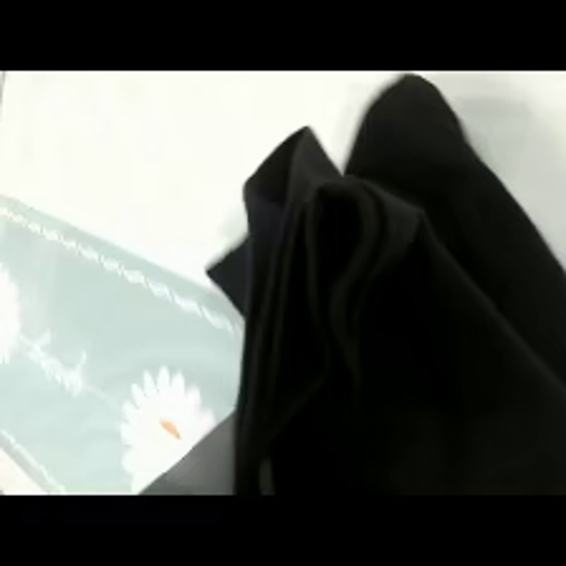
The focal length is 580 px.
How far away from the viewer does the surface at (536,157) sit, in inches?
About 11.8 inches.
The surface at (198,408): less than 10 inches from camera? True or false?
False.
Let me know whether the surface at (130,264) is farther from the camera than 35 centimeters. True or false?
True.
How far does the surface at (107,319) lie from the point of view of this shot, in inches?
About 21.6 inches.
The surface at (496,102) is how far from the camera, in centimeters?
About 31.2 centimeters.
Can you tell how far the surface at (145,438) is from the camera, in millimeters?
About 518 millimeters.
